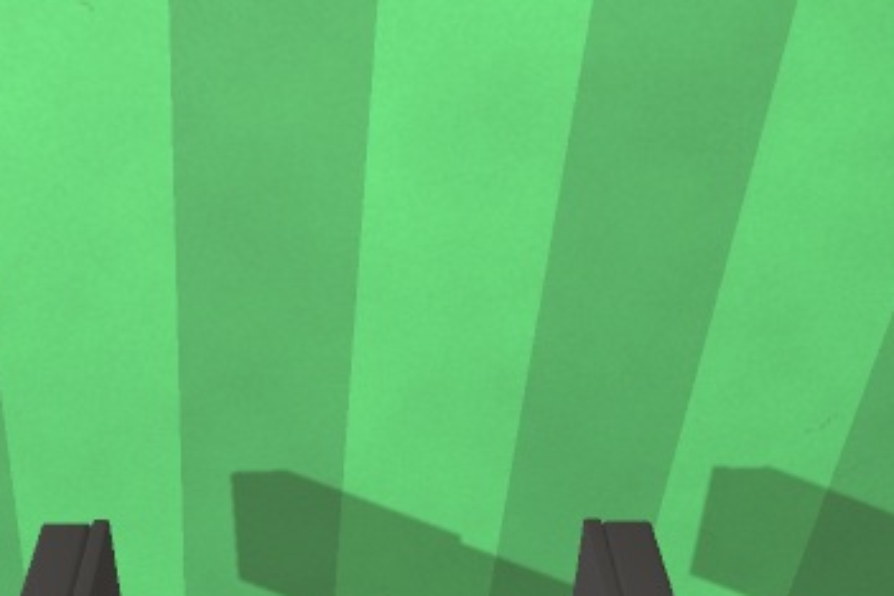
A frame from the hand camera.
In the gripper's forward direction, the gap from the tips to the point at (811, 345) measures one inch.
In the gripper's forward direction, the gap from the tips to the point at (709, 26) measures one inch.
